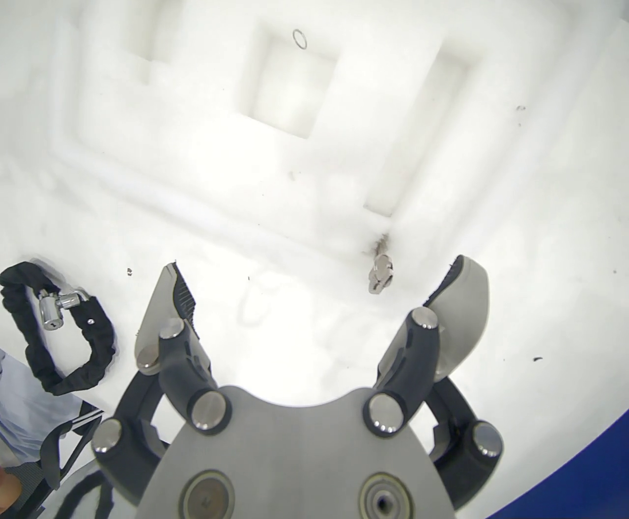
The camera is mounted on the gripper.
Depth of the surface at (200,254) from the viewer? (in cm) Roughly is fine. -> Around 21 cm.
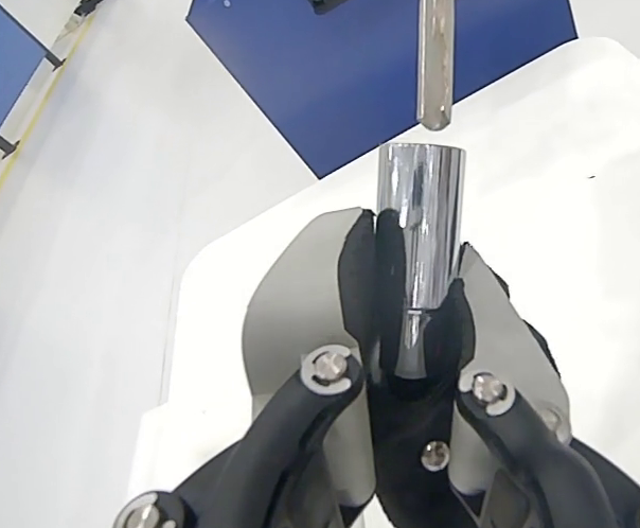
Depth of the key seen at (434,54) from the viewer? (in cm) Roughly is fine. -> Around 11 cm.
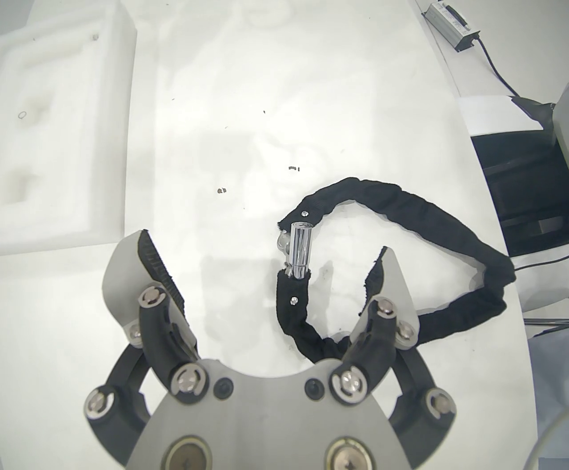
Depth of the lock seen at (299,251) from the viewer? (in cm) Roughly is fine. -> Around 18 cm.
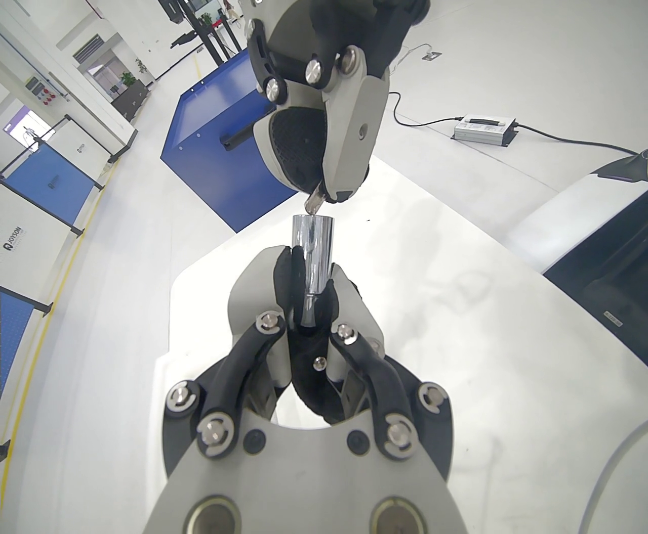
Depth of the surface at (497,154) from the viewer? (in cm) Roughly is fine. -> Around 115 cm.
